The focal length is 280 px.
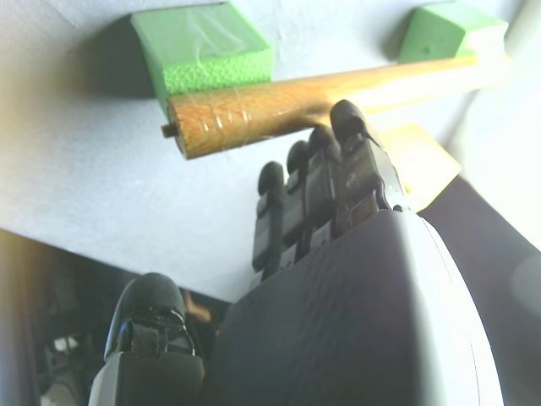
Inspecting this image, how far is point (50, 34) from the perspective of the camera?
149 millimetres

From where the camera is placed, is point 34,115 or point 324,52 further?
point 324,52

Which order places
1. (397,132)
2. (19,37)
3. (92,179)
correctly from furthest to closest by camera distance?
(397,132) > (92,179) > (19,37)

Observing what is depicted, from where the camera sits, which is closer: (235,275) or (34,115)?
(34,115)

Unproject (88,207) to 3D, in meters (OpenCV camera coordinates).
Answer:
(-0.174, -0.007, 0.240)

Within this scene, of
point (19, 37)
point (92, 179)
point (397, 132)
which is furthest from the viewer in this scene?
point (397, 132)

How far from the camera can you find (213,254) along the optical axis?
40.5cm

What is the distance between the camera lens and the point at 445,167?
38.4 cm

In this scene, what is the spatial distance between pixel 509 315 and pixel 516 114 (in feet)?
1.29

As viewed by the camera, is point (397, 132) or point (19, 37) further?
point (397, 132)

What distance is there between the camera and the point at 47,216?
0.23 metres

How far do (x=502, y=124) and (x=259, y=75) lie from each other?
1.425 ft

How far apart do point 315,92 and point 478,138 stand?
428mm

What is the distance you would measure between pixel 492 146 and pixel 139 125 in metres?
0.51

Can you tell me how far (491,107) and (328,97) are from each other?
1.277 ft

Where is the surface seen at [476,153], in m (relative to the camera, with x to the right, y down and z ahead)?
(0.323, -0.108, 0.480)

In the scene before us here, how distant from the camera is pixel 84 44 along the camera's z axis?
160 millimetres

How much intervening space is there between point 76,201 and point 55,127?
71 mm

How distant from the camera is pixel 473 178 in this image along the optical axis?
1.680ft

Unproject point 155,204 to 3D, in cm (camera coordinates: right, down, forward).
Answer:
(-13.3, -1.2, 27.6)

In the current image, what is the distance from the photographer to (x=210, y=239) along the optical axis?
1.231ft

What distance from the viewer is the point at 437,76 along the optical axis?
202 mm

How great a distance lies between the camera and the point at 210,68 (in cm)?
13.7
